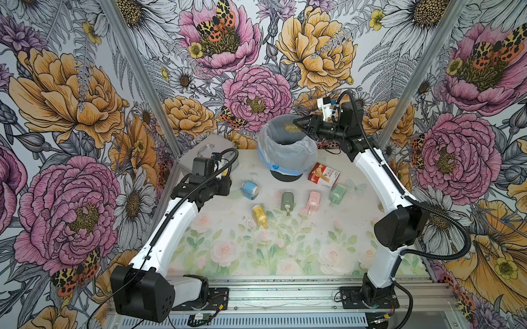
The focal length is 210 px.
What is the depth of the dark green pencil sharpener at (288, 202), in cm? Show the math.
Endpoints: (288, 190), (288, 215)
True size ≈ 11.6 cm
Size in pixels = 215 − 190 = 25 px
Depth = focal length × true size ÷ size in pixels = 210 × 11.6 ÷ 25 = 97.4 cm
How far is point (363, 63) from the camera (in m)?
0.899
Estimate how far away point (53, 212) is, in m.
0.547
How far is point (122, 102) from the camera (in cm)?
80.4
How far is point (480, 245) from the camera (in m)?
0.669
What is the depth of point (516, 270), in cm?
57.2
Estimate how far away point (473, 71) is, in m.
0.690
